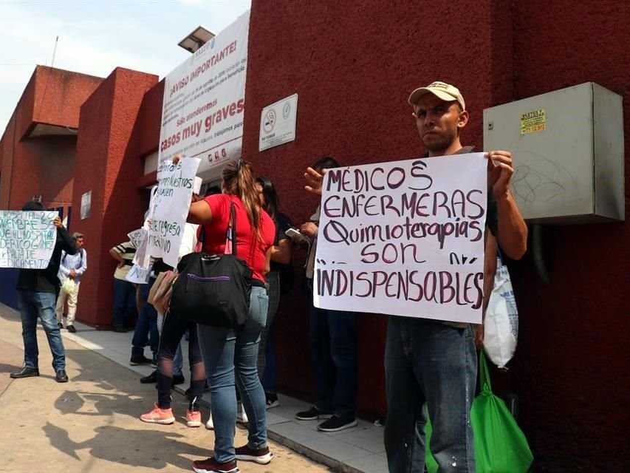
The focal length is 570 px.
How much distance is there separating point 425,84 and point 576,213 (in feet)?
5.26

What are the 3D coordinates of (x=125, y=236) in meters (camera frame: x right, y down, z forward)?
(-3.64, -0.01, 10.92)

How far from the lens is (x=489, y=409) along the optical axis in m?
2.94

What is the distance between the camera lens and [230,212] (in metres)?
3.38

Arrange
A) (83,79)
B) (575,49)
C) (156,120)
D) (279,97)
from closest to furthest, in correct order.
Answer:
1. (575,49)
2. (279,97)
3. (156,120)
4. (83,79)

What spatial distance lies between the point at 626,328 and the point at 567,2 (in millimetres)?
1953

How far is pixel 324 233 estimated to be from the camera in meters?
2.73

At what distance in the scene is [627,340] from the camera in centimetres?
302

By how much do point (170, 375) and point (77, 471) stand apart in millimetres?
1033

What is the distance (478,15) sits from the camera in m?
3.75

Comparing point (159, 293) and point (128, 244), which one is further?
point (128, 244)

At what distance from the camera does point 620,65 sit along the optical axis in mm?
3192

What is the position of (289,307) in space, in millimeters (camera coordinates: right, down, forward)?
(-243, 668, 5364)

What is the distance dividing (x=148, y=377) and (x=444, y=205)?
14.9 feet

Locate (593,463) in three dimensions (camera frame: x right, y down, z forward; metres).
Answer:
(1.50, 1.22, 3.11)

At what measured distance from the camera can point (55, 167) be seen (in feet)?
57.7

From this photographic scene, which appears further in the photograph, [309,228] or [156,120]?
[156,120]

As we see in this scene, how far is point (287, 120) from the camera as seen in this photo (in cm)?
557

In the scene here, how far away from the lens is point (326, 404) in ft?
14.9

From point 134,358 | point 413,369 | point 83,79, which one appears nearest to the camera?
point 413,369

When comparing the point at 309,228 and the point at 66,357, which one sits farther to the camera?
the point at 66,357

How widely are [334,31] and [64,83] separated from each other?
1295 centimetres

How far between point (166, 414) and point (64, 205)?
47.7ft
